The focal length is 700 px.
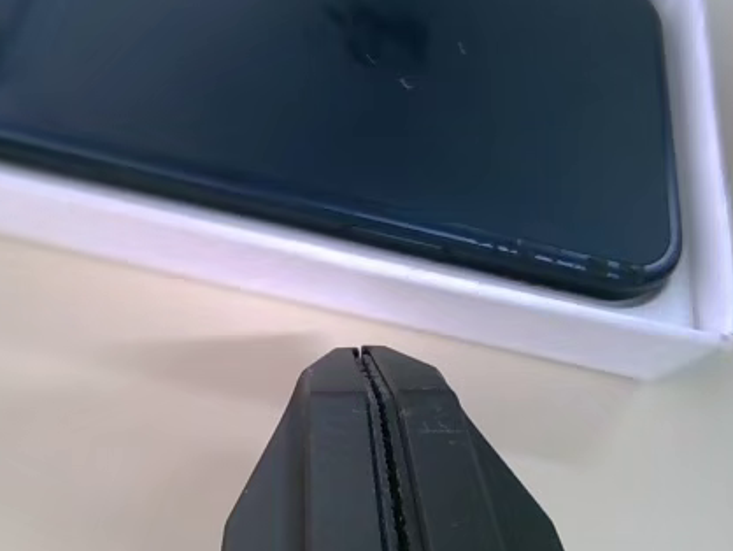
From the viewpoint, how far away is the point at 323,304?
12.6 centimetres

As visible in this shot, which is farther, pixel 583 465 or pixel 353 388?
pixel 583 465

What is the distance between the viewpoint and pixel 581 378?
13.5 cm

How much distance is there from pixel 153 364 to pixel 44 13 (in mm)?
62

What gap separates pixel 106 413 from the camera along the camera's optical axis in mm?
109

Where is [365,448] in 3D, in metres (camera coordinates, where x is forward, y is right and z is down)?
(0.068, 0.000, 0.017)

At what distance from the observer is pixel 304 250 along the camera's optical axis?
0.365 feet

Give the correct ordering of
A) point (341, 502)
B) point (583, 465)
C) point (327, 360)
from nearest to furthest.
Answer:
point (341, 502), point (327, 360), point (583, 465)

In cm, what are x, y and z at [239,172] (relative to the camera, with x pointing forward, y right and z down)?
(11.0, -2.0, -1.6)

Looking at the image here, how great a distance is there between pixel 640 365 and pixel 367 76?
0.074 meters

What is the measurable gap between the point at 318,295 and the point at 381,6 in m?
0.057

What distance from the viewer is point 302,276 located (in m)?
0.118

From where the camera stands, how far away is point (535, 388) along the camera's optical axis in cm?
13.2

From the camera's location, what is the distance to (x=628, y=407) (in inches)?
5.32

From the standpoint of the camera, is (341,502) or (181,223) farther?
(181,223)

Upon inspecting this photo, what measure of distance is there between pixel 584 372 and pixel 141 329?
83 mm

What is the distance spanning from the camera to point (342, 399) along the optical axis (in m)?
0.074

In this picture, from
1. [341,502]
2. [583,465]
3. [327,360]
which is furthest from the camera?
[583,465]

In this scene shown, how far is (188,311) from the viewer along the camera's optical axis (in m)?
0.120

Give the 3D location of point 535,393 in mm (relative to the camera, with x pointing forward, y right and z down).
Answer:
(131, 31, 22)

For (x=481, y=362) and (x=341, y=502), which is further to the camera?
(x=481, y=362)

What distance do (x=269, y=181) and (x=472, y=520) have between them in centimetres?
6.6

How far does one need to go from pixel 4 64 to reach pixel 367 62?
6.1 centimetres
